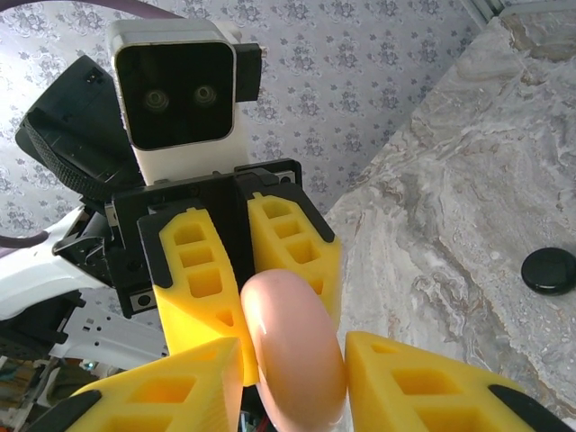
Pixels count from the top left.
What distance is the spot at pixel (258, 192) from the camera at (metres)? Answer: 0.141 m.
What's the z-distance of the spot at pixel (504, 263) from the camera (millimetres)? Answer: 391 mm.
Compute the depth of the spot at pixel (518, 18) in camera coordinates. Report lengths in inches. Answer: 22.7 in.
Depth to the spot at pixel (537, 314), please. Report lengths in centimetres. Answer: 34.1 cm.
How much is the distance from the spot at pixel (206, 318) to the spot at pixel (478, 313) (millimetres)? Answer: 382 mm.
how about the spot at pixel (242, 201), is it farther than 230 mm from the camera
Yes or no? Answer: No.
